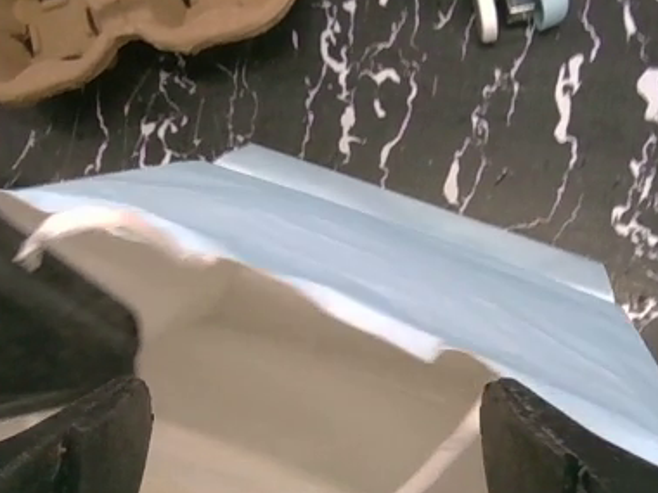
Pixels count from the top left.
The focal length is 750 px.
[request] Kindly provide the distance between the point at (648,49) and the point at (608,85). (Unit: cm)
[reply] They're about 3.1 cm apart.
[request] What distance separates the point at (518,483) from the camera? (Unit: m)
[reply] Roughly 0.117 m.
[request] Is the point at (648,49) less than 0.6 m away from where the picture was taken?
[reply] Yes.
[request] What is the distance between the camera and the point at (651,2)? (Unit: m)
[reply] Depth: 0.446 m.
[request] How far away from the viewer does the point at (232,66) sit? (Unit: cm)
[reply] The camera is 48.2 cm from the point at (232,66).
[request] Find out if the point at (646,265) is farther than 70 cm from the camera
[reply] No.
